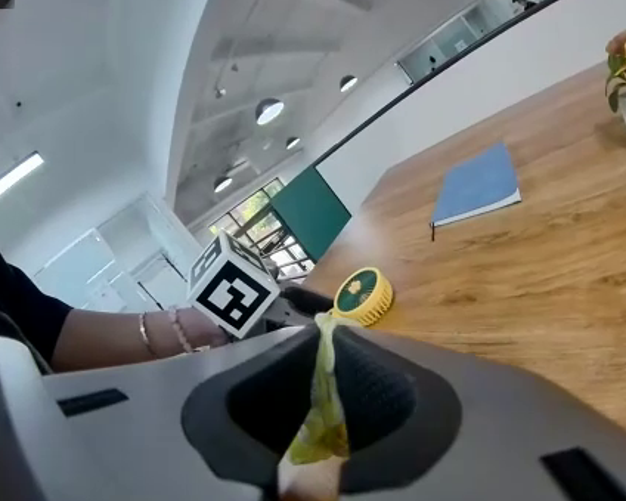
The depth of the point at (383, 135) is 81.8 cm.
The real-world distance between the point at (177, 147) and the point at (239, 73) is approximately 221.7 cm.
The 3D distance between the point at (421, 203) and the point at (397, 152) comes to 51.1 cm.
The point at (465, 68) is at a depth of 48.4 cm.
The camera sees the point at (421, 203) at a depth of 44.5 cm.
